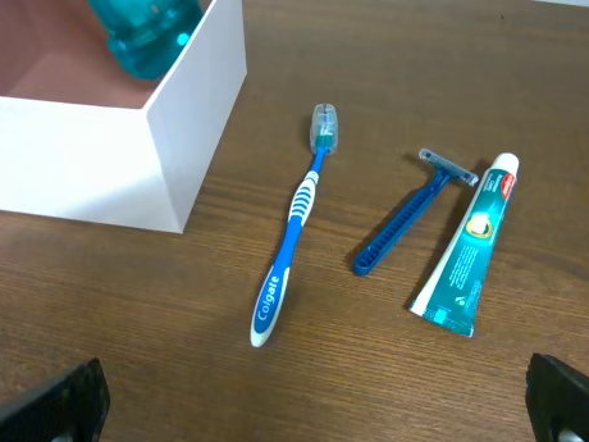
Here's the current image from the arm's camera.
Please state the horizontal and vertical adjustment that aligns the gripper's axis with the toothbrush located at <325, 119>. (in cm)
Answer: Right by 1.3 cm / up by 1.7 cm.
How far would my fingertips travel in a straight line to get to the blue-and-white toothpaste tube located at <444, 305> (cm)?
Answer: 15.7 cm.
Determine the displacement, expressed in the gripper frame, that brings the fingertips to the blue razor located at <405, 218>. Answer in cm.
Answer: Right by 6.4 cm / down by 3.6 cm / forward by 17.9 cm.
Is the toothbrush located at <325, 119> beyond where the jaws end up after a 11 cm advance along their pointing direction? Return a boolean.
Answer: True
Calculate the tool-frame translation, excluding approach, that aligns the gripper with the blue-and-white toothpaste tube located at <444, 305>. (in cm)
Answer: Right by 7.6 cm / down by 6.3 cm.
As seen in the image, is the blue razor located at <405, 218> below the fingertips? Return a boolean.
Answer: False.
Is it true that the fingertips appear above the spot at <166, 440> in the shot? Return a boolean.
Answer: True.
